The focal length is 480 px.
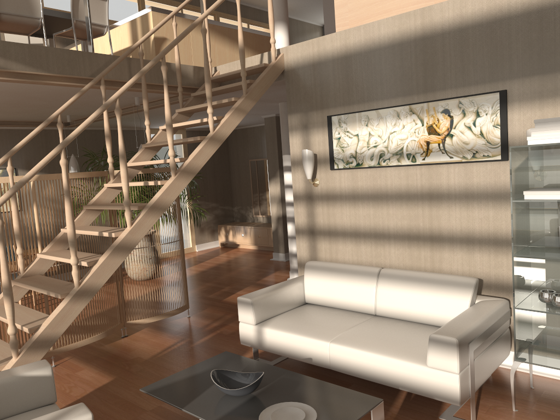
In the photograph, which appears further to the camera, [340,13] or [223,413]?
[340,13]

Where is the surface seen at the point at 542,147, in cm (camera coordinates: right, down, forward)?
(163, -39, 300)

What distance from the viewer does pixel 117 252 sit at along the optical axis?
3.38m

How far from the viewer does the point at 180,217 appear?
5188 millimetres

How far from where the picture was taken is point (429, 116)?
12.3 ft

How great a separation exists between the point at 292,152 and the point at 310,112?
17.2 inches

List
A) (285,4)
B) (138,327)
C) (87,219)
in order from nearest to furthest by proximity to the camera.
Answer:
(87,219) < (138,327) < (285,4)

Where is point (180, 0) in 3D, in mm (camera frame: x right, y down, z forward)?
(-1894, -4002, 9253)

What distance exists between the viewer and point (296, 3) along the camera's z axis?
10.7 meters

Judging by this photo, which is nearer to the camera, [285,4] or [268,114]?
[285,4]

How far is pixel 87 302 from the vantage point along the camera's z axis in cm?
322

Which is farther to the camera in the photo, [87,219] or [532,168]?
[87,219]

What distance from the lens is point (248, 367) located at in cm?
313

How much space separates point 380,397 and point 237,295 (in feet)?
10.2

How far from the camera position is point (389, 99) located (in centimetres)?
397

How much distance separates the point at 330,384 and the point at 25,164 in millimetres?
6232

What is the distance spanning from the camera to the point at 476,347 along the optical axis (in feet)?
9.27

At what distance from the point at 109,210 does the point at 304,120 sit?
2.05 m

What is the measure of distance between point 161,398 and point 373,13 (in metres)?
3.45

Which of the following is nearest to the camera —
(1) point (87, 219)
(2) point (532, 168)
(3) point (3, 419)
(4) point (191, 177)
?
(3) point (3, 419)

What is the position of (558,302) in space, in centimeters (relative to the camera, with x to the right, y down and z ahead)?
(161, 54, 282)

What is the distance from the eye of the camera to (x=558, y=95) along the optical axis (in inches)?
124

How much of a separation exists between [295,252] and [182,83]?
2694 mm
